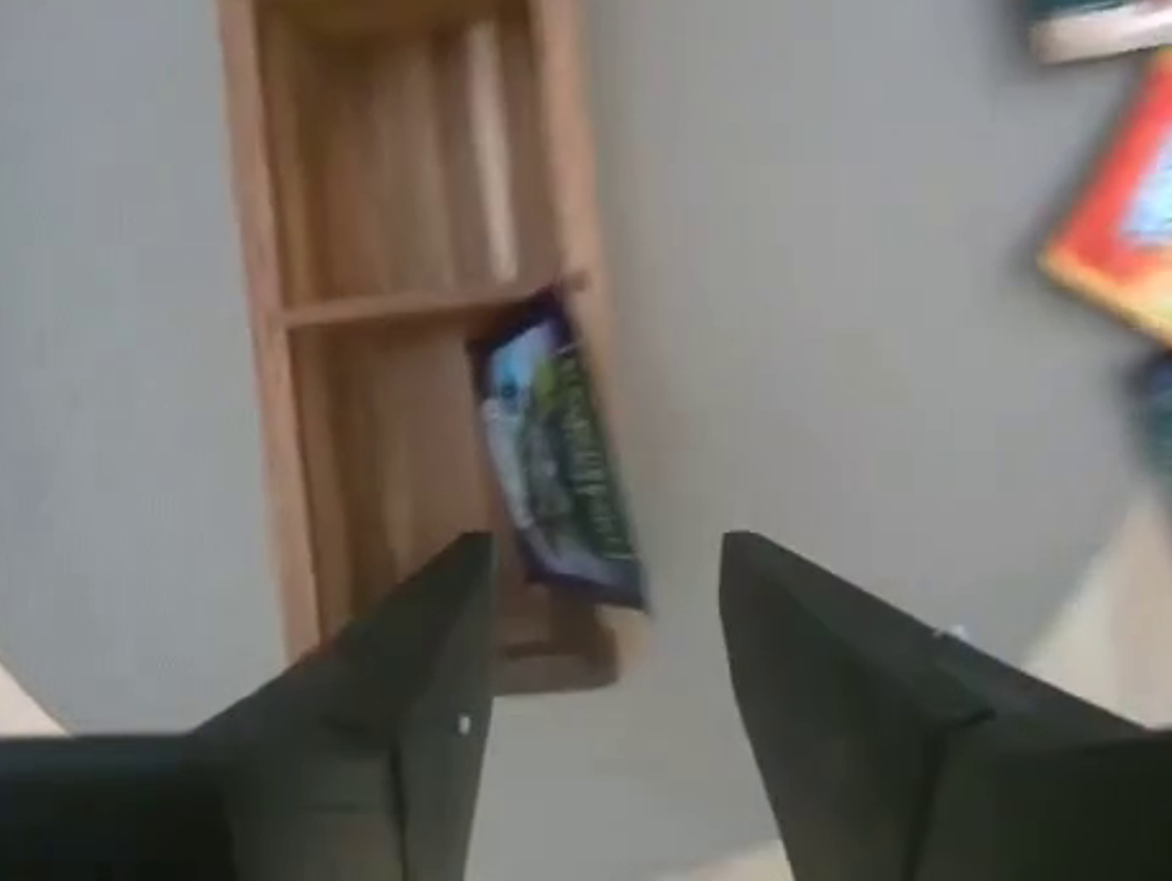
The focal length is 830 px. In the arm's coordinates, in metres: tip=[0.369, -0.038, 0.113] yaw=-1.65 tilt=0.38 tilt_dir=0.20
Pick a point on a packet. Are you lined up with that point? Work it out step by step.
Packet: at (541, 421)
Where the gripper would land: (622, 521)
Gap right in the image ≈ -0.018 m
Gap up in the image ≈ 0.020 m
Image right, in the arm's axes = (cos(yaw), sin(yaw)) = (cos(-1.65), sin(-1.65)) = (-0.079, -0.997)
Image up, in the arm's axes = (-sin(yaw), cos(yaw)) = (0.997, -0.079)
Move = gap right · image right + gap up · image up = -0.018 · (-0.079, -0.997) + 0.020 · (0.997, -0.079) = (0.021, 0.016) m
New position = tip + move = (0.369, -0.038) + (0.021, 0.016) = (0.390, -0.022) m
Length of the move = √(0.021² + 0.016²) = 0.026 m
Lined up (within 0.02 m)? 0.026 ≥ 0.02, so no
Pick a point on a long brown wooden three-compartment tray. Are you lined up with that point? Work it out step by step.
Long brown wooden three-compartment tray: at (405, 78)
Where the gripper would land: (622, 521)
Gap right in the image ≈ -0.059 m
Gap up in the image ≈ 0.111 m
Image right, in the arm's axes = (cos(yaw), sin(yaw)) = (cos(-1.65), sin(-1.65)) = (-0.079, -0.997)
Image up, in the arm's axes = (-sin(yaw), cos(yaw)) = (0.997, -0.079)
Move = gap right · image right + gap up · image up = -0.059 · (-0.079, -0.997) + 0.111 · (0.997, -0.079) = (0.115, 0.050) m
New position = tip + move = (0.369, -0.038) + (0.115, 0.050) = (0.484, 0.012) m
Length of the move = √(0.115² + 0.050²) = 0.125 m
Lined up (within 0.02 m)? 0.125 ≥ 0.02, so no
